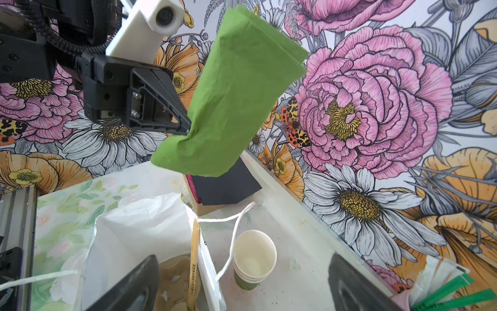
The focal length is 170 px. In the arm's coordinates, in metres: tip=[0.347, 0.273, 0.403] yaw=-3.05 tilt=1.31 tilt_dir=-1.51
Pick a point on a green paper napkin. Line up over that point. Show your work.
Green paper napkin: at (254, 65)
Going straight down, the gripper lands: below the image
Error right in the image ≈ 0.005 m
Error up in the image ≈ 0.137 m
Image right, in the arm's axes = (cos(yaw), sin(yaw)) = (cos(-3.05), sin(-3.05)) = (-0.996, -0.091)
Image up, in the arm's axes = (-sin(yaw), cos(yaw)) = (0.091, -0.996)
Move = error right × image right + error up × image up = 0.005 × (-0.996, -0.091) + 0.137 × (0.091, -0.996) = (0.007, -0.137) m
New position = tip + move = (0.347, 0.273) + (0.007, -0.137) = (0.354, 0.136) m
Length of the move = √(0.007² + (-0.137)²) = 0.137 m
Lined up already (within 0.02 m)? 0.137 ≥ 0.02, so no
